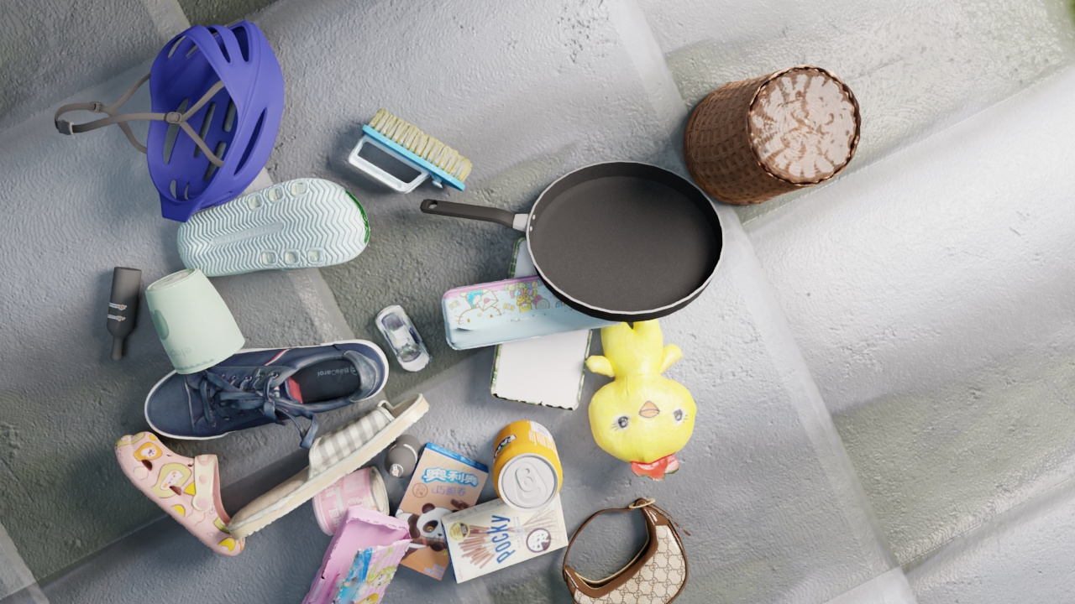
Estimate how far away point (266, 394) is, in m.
0.847
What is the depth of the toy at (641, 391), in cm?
94.7
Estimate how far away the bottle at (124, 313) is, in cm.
93.5
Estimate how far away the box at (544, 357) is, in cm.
95.2
